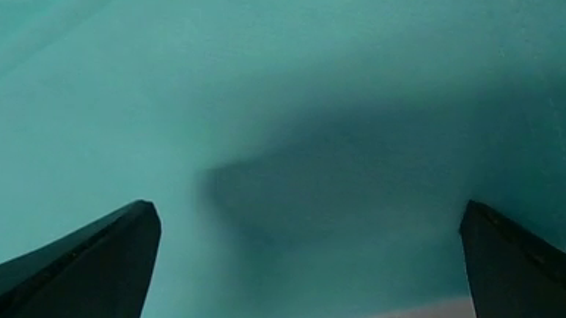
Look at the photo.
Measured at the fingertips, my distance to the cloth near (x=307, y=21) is 0.05 metres.
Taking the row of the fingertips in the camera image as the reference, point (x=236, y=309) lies below it.
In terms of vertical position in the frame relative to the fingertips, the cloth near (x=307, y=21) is further up.
